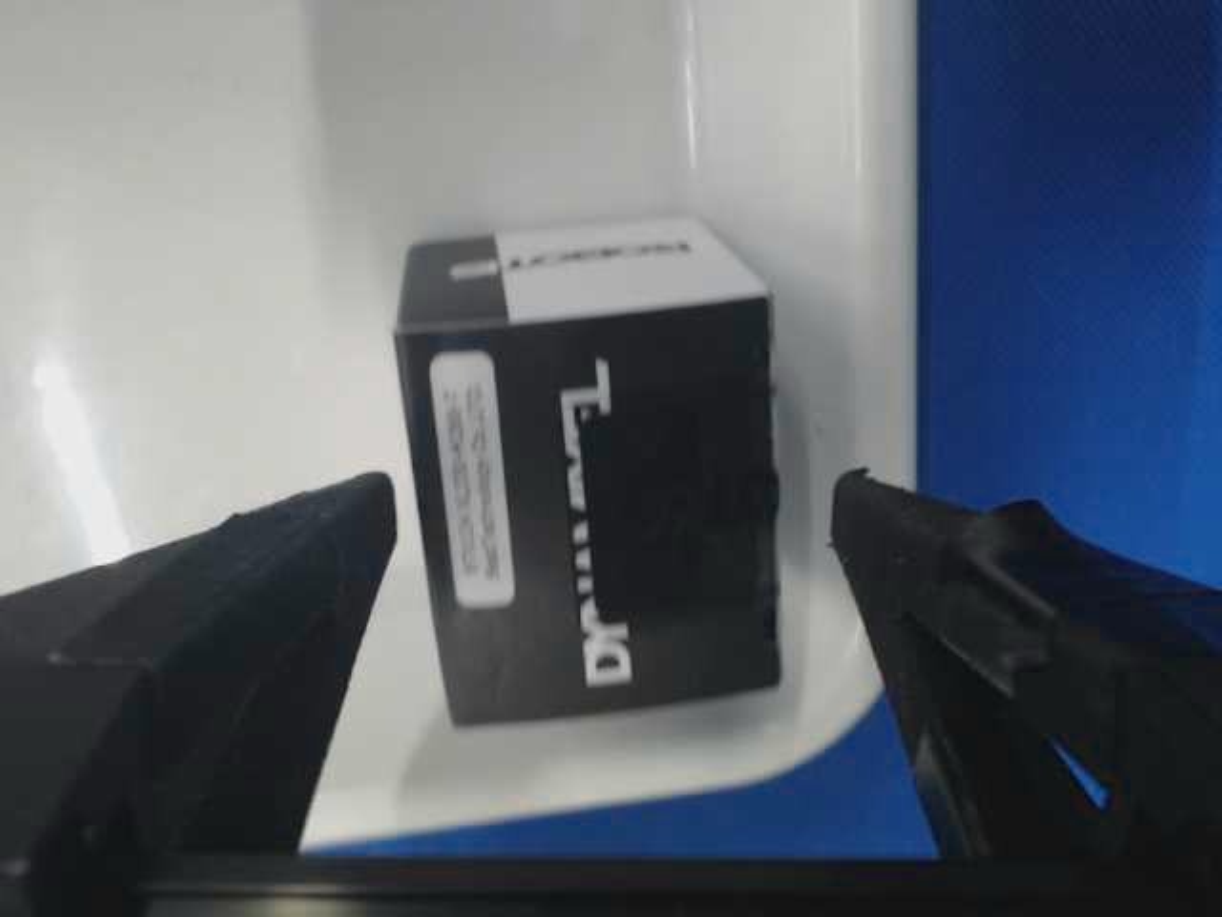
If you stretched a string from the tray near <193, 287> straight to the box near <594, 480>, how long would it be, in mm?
Around 88 millimetres.
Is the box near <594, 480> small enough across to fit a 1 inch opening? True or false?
false
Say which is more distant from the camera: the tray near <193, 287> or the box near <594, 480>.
The tray is the farther one.
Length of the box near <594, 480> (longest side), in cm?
That's around 6.9 centimetres.
